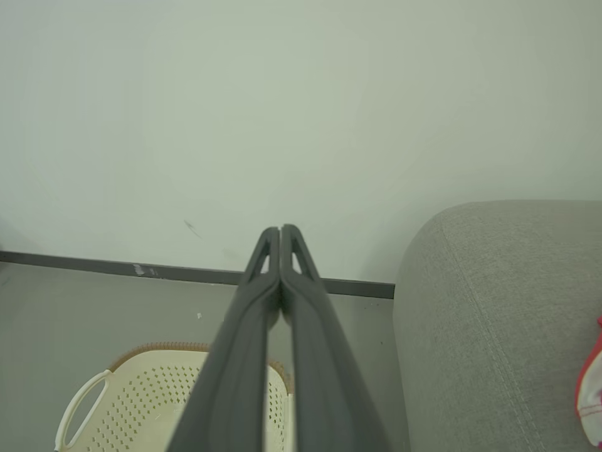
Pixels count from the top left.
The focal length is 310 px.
Q1. ok so the surface at [46, 314] and the surface at [178, 364], which one is further away from the camera in this shot
A1. The surface at [46, 314].

Q2. how far away is the surface at [301, 140] from the camera in this shot
A2. 0.549m.

Q3. Tell me how far into the scene the surface at [105, 318] sits, measured from the camera.
A3. 0.694m.

Q4. Depth of the surface at [316, 68] from the viewer?
A4. 0.482m.

Q5. Work out how far the surface at [46, 314] is from the surface at [578, 72].
A5. 1.123m.

Q6. How far apart, point to point, are the surface at [316, 68] and the surface at [384, 194]?
A6. 0.248m.

Q7. What's the straight distance from the surface at [105, 318] over to the surface at [301, 140]?
A7. 0.615m.

